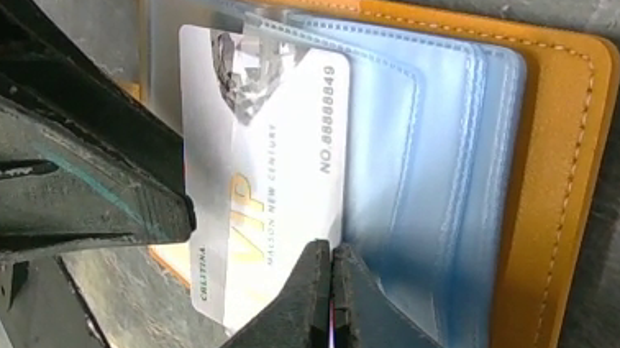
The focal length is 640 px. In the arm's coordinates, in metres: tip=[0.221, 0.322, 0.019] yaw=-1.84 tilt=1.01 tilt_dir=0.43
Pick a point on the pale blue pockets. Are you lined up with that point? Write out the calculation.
Pale blue pockets: pixel (433, 164)
Where the gripper would land, going straight down: (363, 247)
Error right in the picture ≈ 0.029 m
Error up in the picture ≈ 0.024 m
Picture right, in the arm's axes = (cos(yaw), sin(yaw)) = (cos(-1.84), sin(-1.84)) = (-0.266, -0.964)
Picture up, in the arm's axes = (-sin(yaw), cos(yaw)) = (0.964, -0.266)
Move = error right × picture right + error up × picture up = 0.029 × (-0.266, -0.964) + 0.024 × (0.964, -0.266) = (0.015, -0.034) m
Goal = tip + move = (0.221, 0.322) + (0.015, -0.034) = (0.236, 0.288) m
Length of the move = √(0.015² + (-0.034)²) = 0.037 m
Lined up (within 0.02 m)? 0.037 ≥ 0.02, so no
